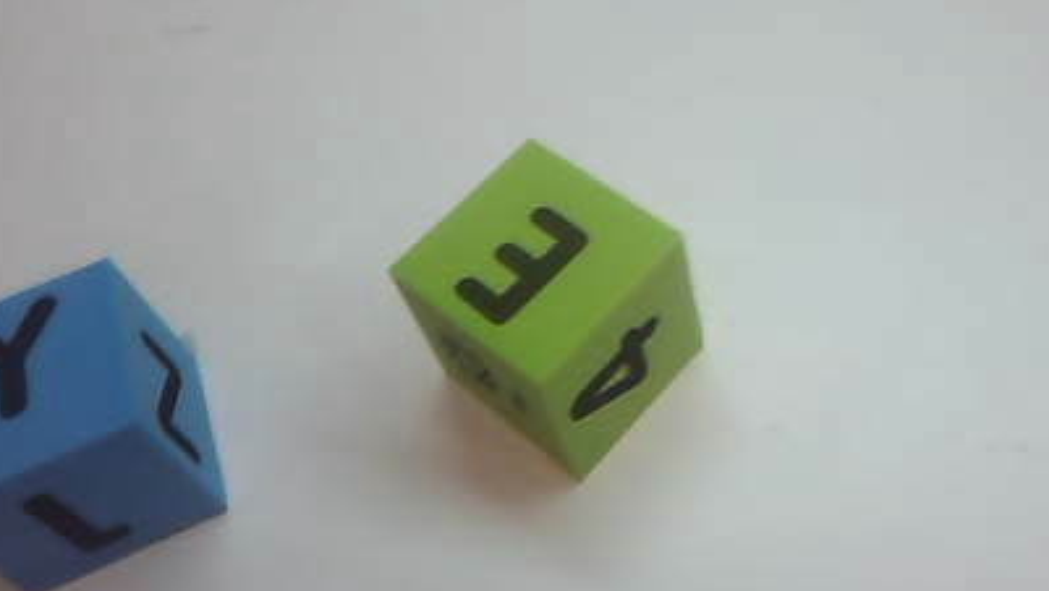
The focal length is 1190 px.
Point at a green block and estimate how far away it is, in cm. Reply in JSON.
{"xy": [550, 291], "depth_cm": 27.0}
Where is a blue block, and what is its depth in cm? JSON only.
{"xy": [56, 417], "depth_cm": 26.4}
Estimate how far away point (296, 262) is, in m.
0.347
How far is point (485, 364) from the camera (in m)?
0.276
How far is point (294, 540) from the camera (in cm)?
29.4
